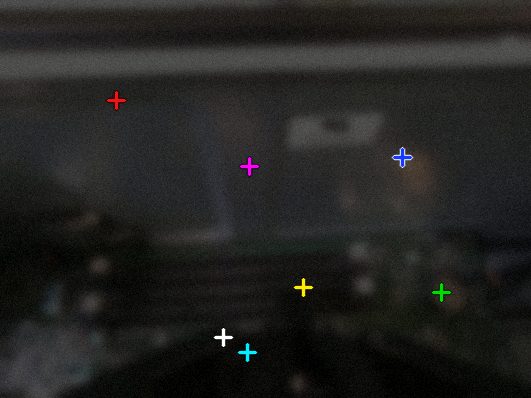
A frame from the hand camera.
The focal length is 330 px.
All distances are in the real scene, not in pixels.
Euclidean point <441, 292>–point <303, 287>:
8 cm
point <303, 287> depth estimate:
19 cm
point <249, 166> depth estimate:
12 cm
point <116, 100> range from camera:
9 cm
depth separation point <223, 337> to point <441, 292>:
9 cm
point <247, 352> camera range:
11 cm
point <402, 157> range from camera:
13 cm
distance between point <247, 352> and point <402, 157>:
9 cm
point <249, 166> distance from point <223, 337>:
6 cm
